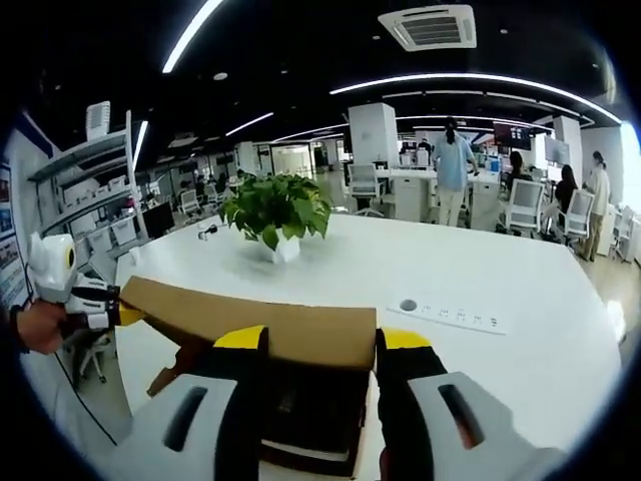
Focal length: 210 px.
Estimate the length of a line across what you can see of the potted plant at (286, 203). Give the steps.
True size ≈ 26.0 cm
Edge pixels: (257, 240), (308, 178)
Apparent size = √((308 - 257)² + (240 - 178)²) = 80 px
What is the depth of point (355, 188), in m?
3.277
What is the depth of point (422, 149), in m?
4.414
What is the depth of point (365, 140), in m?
4.994
